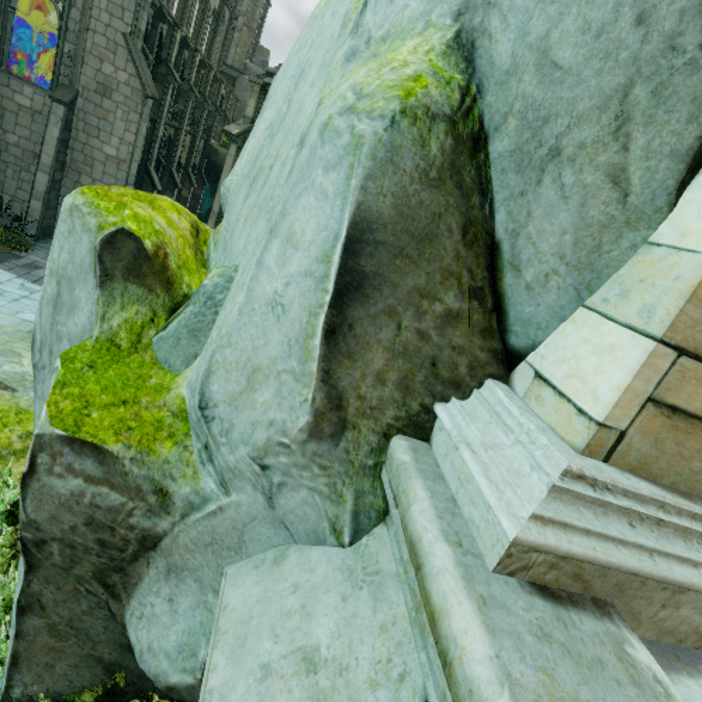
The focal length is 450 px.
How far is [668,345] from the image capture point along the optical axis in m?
1.54

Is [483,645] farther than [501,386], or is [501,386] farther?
[501,386]

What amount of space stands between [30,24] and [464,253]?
28.3 meters

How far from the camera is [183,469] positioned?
7.90 ft

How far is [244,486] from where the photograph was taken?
216 cm

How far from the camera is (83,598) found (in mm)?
2768

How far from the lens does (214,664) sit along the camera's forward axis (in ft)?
5.17

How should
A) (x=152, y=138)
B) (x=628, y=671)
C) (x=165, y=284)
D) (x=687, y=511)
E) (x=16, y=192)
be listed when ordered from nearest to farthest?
1. (x=628, y=671)
2. (x=687, y=511)
3. (x=165, y=284)
4. (x=16, y=192)
5. (x=152, y=138)

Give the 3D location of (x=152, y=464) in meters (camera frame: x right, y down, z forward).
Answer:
(-1.05, 0.61, 2.40)

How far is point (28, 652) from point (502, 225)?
4.13m

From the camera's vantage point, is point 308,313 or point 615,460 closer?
point 615,460

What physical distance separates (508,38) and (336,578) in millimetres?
2455

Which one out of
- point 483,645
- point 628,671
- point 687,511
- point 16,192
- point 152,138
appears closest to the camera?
point 483,645

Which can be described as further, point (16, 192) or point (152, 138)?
point (152, 138)

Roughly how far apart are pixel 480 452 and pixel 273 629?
102cm

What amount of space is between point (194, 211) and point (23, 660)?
52355 mm

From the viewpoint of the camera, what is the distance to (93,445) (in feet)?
7.79

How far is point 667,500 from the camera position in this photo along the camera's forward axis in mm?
1575

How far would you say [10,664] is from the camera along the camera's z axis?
3.16m

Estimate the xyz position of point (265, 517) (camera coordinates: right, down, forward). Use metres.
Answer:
(-0.40, 0.79, 2.09)

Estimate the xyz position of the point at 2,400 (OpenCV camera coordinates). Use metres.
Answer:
(-7.11, 1.05, 9.49)

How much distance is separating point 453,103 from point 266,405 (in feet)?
5.35

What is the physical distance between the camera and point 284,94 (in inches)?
159
